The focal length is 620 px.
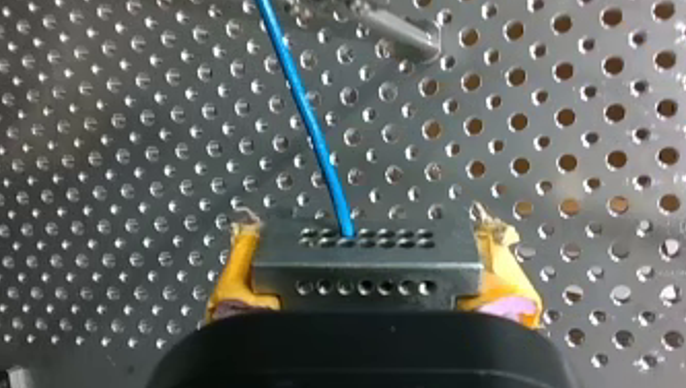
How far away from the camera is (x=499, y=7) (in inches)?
11.13

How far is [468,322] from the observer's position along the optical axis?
0.09 meters

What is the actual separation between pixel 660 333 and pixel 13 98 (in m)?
0.38

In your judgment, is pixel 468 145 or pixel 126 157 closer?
pixel 468 145

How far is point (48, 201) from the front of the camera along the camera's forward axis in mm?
386

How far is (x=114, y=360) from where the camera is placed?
0.38 meters

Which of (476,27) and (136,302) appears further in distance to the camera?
(136,302)

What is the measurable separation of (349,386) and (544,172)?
0.23 m

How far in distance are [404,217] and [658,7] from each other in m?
0.14

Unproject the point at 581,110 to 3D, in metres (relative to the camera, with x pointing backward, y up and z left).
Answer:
(-0.273, 0.037, -0.106)

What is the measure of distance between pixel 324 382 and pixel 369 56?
247 mm

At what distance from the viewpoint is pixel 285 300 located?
0.12 meters

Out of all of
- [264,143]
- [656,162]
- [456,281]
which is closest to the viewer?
[456,281]

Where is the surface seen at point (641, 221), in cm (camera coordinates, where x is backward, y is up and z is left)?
(-27.4, -1.2, -13.4)

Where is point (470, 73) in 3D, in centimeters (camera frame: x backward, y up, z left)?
(-28.7, 5.6, -5.9)

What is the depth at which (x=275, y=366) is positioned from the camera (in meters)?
0.08

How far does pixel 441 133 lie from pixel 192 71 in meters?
0.14

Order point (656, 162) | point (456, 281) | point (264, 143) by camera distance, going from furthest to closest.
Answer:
1. point (264, 143)
2. point (656, 162)
3. point (456, 281)

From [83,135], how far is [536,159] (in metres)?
0.26

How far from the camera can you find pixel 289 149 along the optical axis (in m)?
0.33

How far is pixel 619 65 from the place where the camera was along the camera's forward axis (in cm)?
26.8

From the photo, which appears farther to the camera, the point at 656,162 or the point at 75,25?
the point at 75,25

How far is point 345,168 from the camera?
1.030ft
